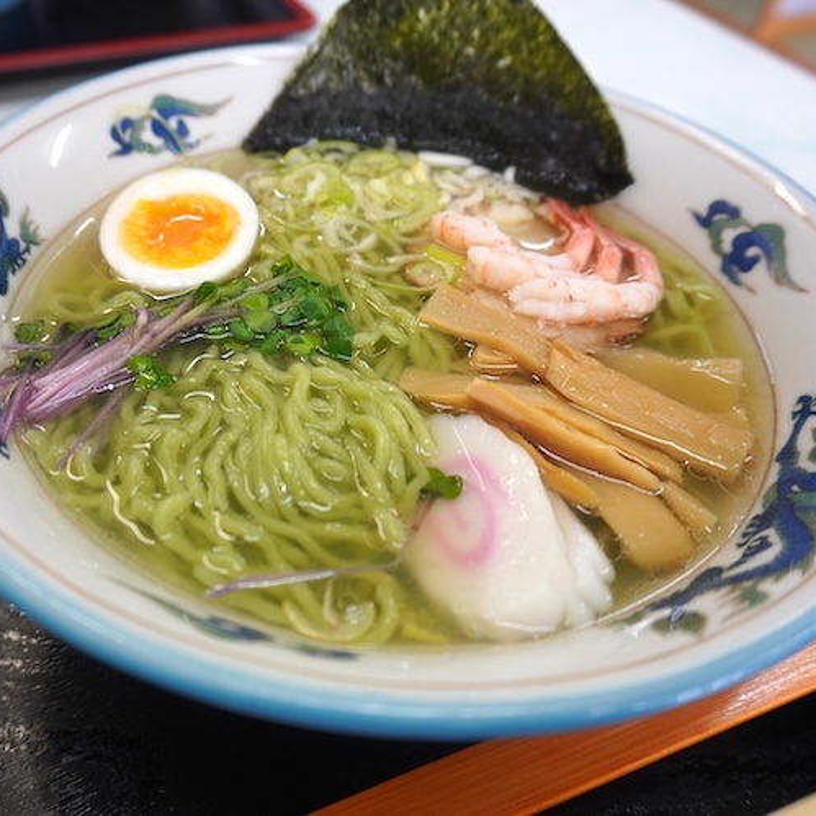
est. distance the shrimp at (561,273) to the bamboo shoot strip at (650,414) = 0.05 m.
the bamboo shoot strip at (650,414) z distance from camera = 0.21 m.
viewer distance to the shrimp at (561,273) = 0.24 m.
